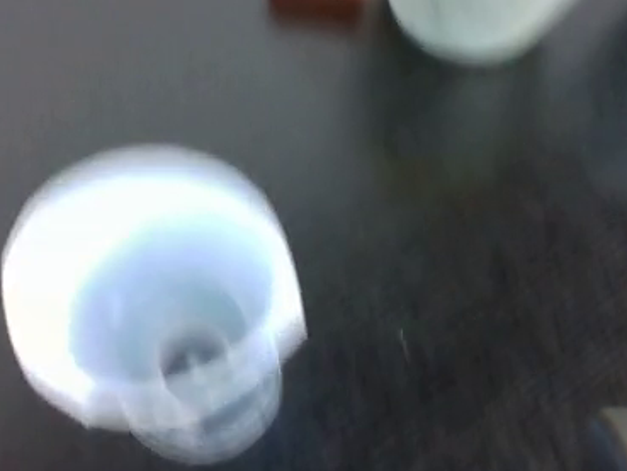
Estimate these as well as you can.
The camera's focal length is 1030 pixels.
Q1. Give me the depth of the spot at x=38, y=138. Answer in millimeters. No need to be exact.
A1. Depth: 362 millimeters.

Q2. Can you tell how far the spot at x=587, y=5 is from the camera? Answer in millimeters. No need to be exact.
A2. Approximately 385 millimeters.

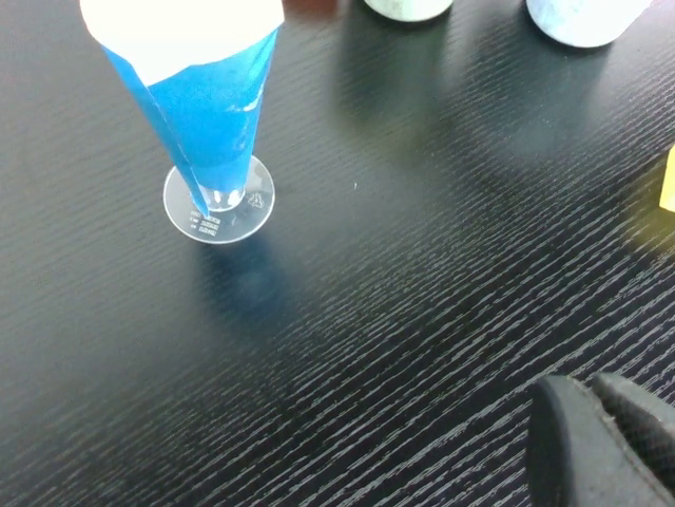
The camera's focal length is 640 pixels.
Q3. Give me the depth of the spot at x=346, y=295. Answer in millimeters. No need to be exact.
A3. Depth: 295 millimeters.

Q4. Can you tell how far the spot at x=375, y=109 is from the camera? Answer in millimeters. No need to be exact.
A4. Approximately 341 millimeters.

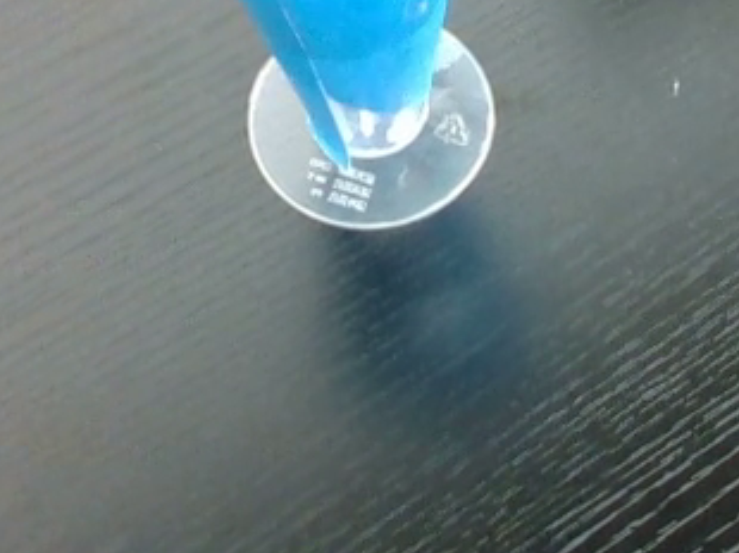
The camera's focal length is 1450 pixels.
Q5. Give me the depth of the spot at x=32, y=72. Answer in millimeters. No need to be exact.
A5. Depth: 329 millimeters.

Q6. Can you tell how far the spot at x=635, y=492 is from the camera? Answer in millimeters. No need to be exact.
A6. Approximately 277 millimeters.

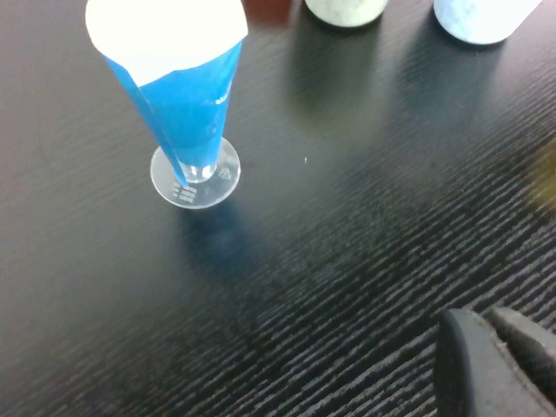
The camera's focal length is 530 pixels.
Q7. Give me the depth of the spot at x=358, y=248. Answer in millimeters. No need to be exact.
A7. Depth: 301 millimeters.

Q8. Can you tell how far the spot at x=359, y=340 is from the camera? Answer in millimeters. No need to be exact.
A8. Approximately 278 millimeters.

